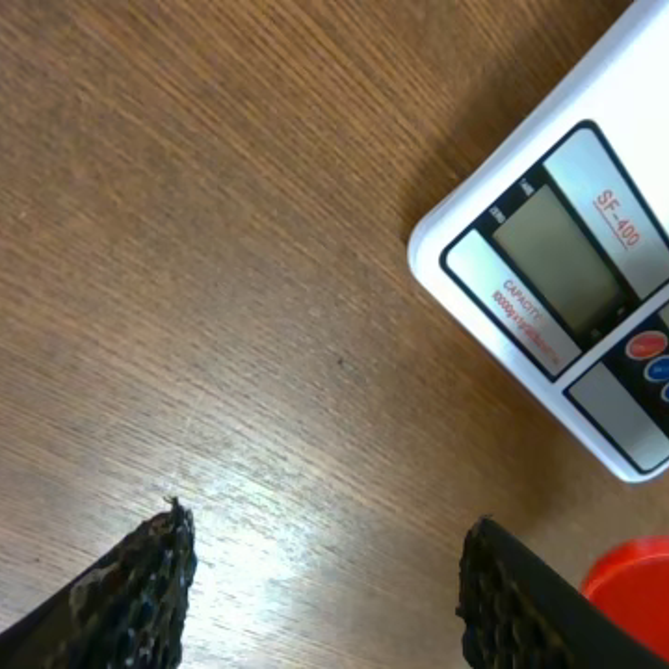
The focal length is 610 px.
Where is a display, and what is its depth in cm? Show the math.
Pixel: (541, 238)
Edges: (534, 286), (588, 240)
Size in the image = √((588 − 534)² + (286 − 240)²) = 71 px
Real size ≈ 2.1 cm
Depth = focal length × real size ÷ size in the image = 610 × 2.1 ÷ 71 = 18.0 cm
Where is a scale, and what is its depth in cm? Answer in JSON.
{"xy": [640, 257], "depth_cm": 18.6}
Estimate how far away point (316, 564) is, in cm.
22.4
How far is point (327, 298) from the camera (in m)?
0.182
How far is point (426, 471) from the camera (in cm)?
22.2
